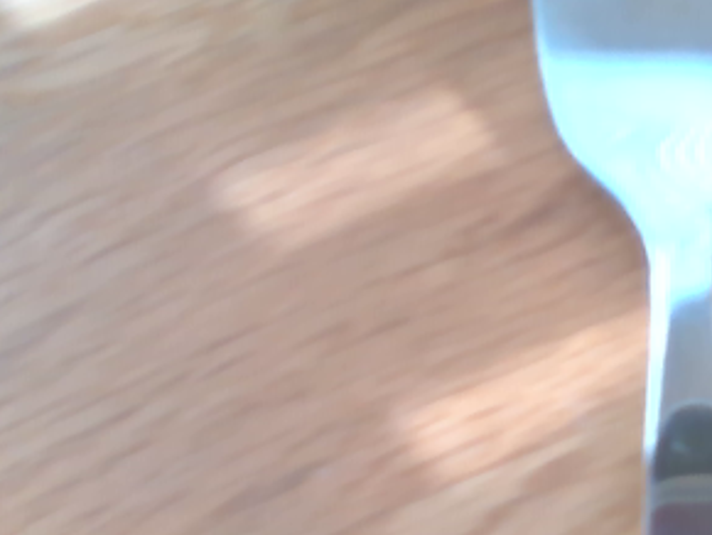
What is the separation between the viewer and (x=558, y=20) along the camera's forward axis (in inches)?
5.26

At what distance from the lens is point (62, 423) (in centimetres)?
13.2

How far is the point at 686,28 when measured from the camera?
5.23 inches

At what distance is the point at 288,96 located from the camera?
13.5 cm

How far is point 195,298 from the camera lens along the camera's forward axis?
13.3 cm

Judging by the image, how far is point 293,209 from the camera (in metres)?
0.134

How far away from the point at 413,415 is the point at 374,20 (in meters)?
0.036

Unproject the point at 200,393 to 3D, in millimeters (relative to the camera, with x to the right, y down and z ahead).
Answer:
(-14, 11, 132)

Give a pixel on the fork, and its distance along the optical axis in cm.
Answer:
(669,190), 13.1 cm

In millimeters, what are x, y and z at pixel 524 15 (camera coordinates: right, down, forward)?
(15, -23, 136)

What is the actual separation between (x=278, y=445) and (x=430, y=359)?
0.051 ft

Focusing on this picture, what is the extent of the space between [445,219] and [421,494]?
2.5 cm

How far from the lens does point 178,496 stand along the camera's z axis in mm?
132

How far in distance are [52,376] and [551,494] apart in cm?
4.5

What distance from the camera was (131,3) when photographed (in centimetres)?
13.6
